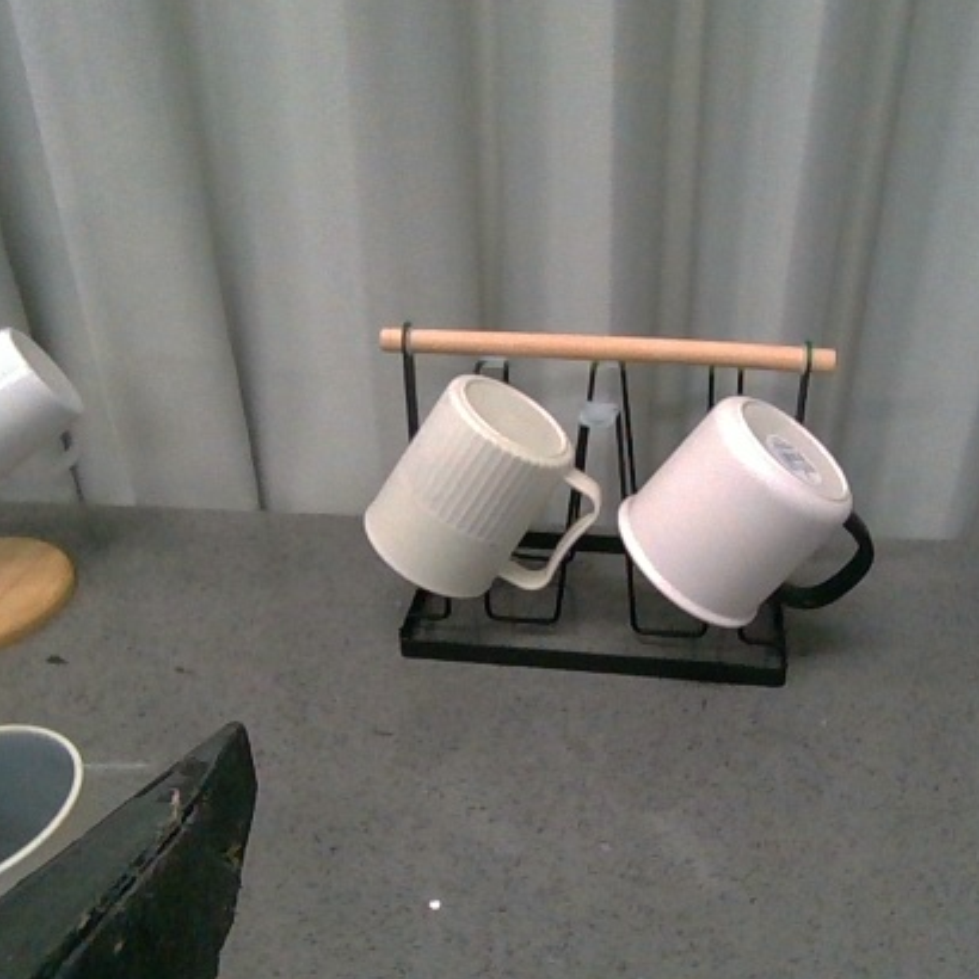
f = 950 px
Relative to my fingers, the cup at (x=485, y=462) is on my left.
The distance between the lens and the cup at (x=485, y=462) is 0.47 m.
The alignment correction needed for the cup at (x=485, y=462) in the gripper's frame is 0.04 m to the left and 0.14 m down.
